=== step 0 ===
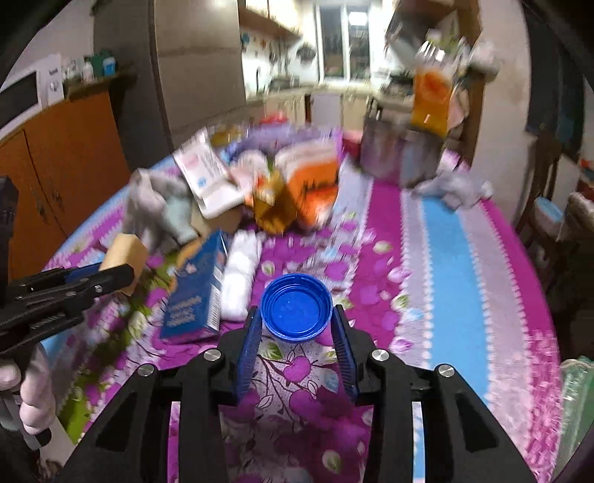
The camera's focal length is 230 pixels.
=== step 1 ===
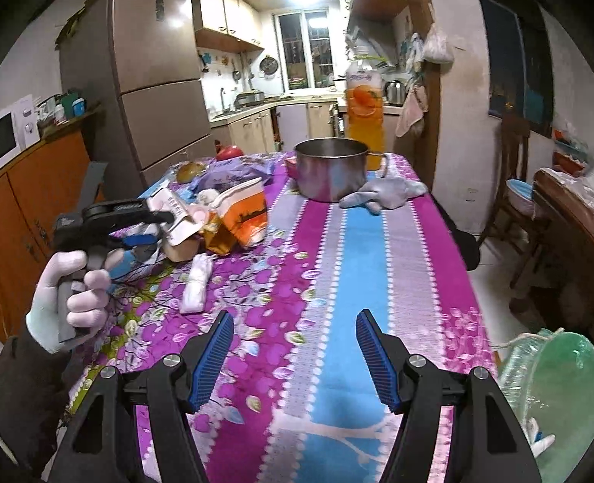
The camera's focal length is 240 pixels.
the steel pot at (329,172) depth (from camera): 365 millimetres.
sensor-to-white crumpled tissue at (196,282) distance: 248 millimetres.
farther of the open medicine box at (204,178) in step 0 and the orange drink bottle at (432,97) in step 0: The orange drink bottle.
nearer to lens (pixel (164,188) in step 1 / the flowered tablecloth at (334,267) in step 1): The flowered tablecloth at (334,267) in step 1.
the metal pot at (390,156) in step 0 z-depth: 278 millimetres.
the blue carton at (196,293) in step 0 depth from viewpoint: 149 millimetres.
